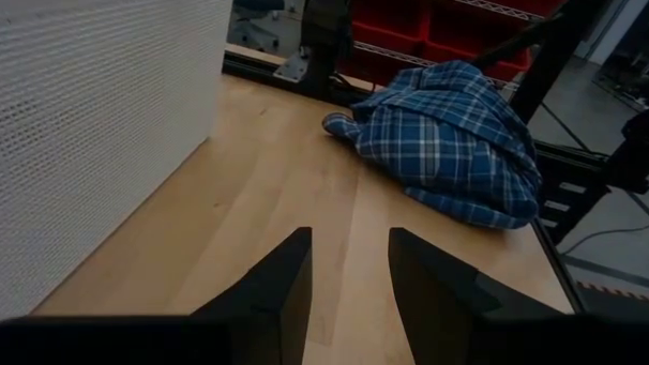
Operator: Of pixel <448, 66> and pixel <623, 262>, which lies nearer to the camera?
Robot: pixel <448, 66>
Operator: which of pixel <256, 173> and pixel <6, 23> does the camera see from farther away
Robot: pixel <256, 173>
Operator: How far is pixel <590, 201> from where the picture was taken (cm)?
Robot: 67.3
Operator: Find the distance between pixel <256, 173> and pixel <623, 262>. I need it in cm.
Robot: 249.8
Operator: What's the distance to pixel <95, 66> from the camera position (cm)?
Robot: 21.7
Operator: Distance between pixel <448, 66> and pixel <364, 302> please
I need it in cm.
Robot: 40.1
Operator: How far back from the lens is pixel <364, 302> (cm)?
Robot: 31.3
Operator: Using depth, how far is pixel <6, 23> from pixel <95, 66> (cm)?
Robot: 6.2
